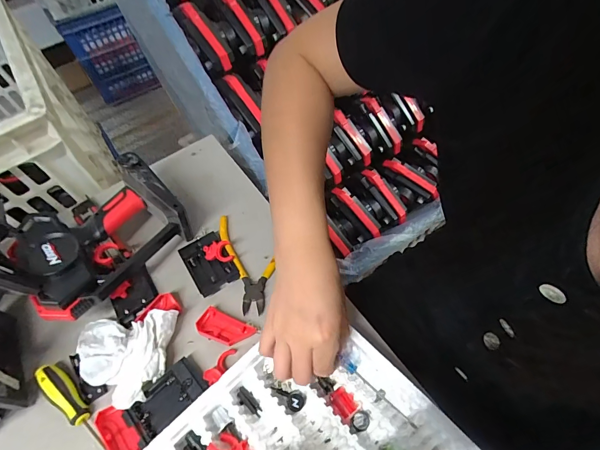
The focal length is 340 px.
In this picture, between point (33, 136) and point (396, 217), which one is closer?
point (33, 136)

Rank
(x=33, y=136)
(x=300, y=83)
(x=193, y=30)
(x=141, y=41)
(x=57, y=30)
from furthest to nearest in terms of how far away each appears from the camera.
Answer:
(x=57, y=30), (x=141, y=41), (x=193, y=30), (x=33, y=136), (x=300, y=83)

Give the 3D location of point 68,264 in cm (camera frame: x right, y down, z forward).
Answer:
(-25.8, 4.4, 38.2)

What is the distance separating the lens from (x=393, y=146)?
75.2 cm

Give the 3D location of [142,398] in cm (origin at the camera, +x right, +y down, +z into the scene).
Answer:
(-16.5, 18.1, 35.9)

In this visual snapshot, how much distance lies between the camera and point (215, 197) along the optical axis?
0.52m

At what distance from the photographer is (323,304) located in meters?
0.30

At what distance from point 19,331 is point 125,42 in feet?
5.35

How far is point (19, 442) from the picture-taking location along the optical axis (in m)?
0.37

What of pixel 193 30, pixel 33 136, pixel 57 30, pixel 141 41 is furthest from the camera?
pixel 57 30

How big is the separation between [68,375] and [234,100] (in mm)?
493

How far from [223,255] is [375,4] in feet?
1.09

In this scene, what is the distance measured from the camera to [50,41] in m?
1.72

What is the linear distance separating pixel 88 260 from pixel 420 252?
463 millimetres

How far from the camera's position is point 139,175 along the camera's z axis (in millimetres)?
465

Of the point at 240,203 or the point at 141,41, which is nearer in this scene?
the point at 240,203

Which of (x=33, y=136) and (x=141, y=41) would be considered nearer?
(x=33, y=136)

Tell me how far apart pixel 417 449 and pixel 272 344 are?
0.17 metres

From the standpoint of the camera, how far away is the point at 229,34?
2.161ft

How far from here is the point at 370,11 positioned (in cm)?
30.1

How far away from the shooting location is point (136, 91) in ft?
6.08

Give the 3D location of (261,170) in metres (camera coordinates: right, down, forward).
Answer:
(-0.067, -0.097, 0.610)

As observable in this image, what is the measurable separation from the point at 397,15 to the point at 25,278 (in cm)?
44.6
